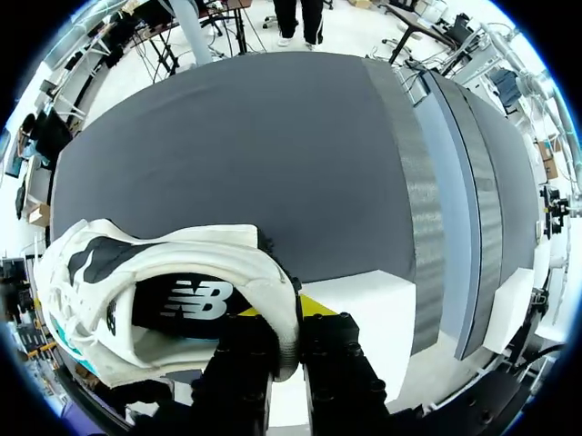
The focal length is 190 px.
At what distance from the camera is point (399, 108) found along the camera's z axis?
1.415ft

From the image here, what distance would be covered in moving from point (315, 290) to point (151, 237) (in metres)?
0.402

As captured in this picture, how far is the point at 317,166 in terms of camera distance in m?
0.409

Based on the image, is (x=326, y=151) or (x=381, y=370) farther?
(x=326, y=151)

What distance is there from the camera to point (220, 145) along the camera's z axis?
0.405 metres

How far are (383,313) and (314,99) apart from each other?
1.642 ft

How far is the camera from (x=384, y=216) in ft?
1.334

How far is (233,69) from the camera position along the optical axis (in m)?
0.422

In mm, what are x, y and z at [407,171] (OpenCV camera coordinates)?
(307, -134, 417)

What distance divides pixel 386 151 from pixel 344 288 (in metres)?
0.349

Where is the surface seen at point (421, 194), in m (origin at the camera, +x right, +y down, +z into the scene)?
(0.347, -0.073, 0.415)

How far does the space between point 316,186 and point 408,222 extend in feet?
0.815

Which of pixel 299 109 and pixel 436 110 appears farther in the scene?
pixel 436 110

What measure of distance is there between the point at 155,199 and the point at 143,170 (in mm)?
104

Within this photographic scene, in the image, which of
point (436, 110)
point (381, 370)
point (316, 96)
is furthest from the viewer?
point (436, 110)

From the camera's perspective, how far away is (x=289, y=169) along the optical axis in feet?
1.333

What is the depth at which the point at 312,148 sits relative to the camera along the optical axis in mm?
411

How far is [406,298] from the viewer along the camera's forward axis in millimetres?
254

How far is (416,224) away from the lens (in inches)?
16.08

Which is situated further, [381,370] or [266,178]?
[266,178]

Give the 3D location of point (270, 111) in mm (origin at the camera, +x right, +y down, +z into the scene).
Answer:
(-46, -274, 415)

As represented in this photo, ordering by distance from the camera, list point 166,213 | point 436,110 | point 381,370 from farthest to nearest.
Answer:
1. point 436,110
2. point 166,213
3. point 381,370

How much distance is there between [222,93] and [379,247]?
0.566m
